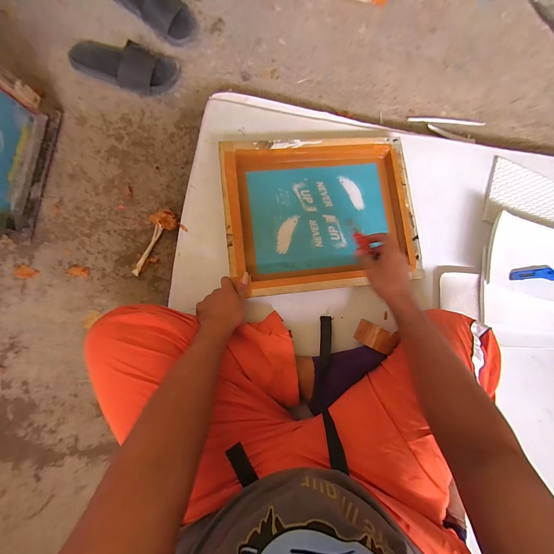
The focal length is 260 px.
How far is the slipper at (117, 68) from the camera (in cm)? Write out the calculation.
Opposite edges: (75, 43), (175, 83)
Physical span across the line of sight ≈ 29.1 cm
Span in the image = sqrt((175 - 75)^2 + (83 - 43)^2) = 108 px
Depth = focal length * physical span / span in the image = 260 * 29.1 / 108 = 70.1 cm
